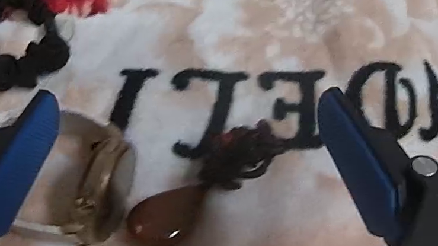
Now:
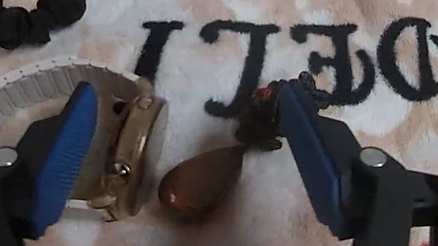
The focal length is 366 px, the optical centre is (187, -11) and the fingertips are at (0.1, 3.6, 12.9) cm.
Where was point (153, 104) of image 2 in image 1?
[118, 147]
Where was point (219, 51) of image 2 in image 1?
[189, 98]
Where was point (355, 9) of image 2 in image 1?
[325, 55]
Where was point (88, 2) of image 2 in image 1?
[71, 50]
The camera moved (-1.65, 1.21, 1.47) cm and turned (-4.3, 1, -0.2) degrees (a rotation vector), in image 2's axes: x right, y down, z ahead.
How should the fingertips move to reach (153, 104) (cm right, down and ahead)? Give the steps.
Match in image 1: (118, 147)
Lens distortion: too large to triangulate
Depth ≈ 11.1 cm
Right of the camera = (x - centre x) × depth / focal length = (153 - 187) × 11.1 / 366 = -1.0 cm
Down from the camera = (y - centre y) × depth / focal length = (104 - (-11)) × 11.1 / 366 = 3.5 cm
From the fingertips = (right, down, depth) - fingertips = (-1.0, 3.5, 11.1) - (0.1, 3.6, 12.9) = (-1.1, -0.1, -1.8) cm
Between the fingers? yes
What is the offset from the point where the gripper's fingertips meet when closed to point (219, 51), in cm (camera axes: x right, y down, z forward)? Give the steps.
Match in image 1: (189, 98)
Lens distortion: small
Without the rotation = (189, 98) rotated by (4.3, -1, 0.2) degrees = (182, 69)
Parallax in x = 182 - 219 = -37 px
Pixels from centre = 182 - 187 = -5 px
Depth = (focal length × move right - pixels from centre × move ahead) / parallax = (366 × (-1.65) - (-5) × 1.47) / (-37) = (-603.9 - (-7.35)) / (-37) = -596.55 / (-37) = 16.1 cm
Right of the camera = (x - centre x) × depth / focal length = (219 - 187) × 16.1 / 366 = 1.4 cm
Down from the camera = (y - centre y) × depth / focal length = (51 - (-11)) × 16.1 / 366 = 2.7 cm
From the fingertips = (right, down, depth) - fingertips = (1.4, 2.7, 16.1) - (0.1, 3.6, 12.9) = (1.3, -0.9, 3.2) cm
Between the fingers? no
